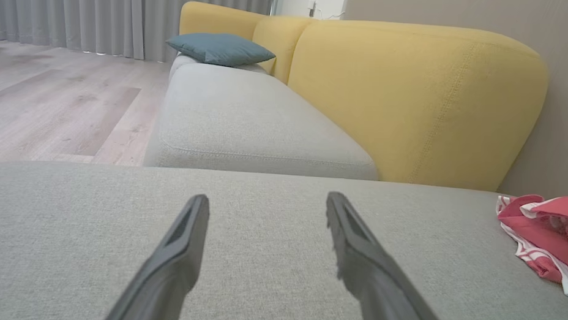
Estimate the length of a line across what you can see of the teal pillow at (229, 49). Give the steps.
Actual size ≈ 65.3 cm
Edges: (166, 41), (275, 56)
Apparent size = √((275 − 166)² + (56 − 41)²) = 110 px
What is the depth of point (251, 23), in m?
2.620
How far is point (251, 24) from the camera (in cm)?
262.5
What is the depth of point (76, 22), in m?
3.085
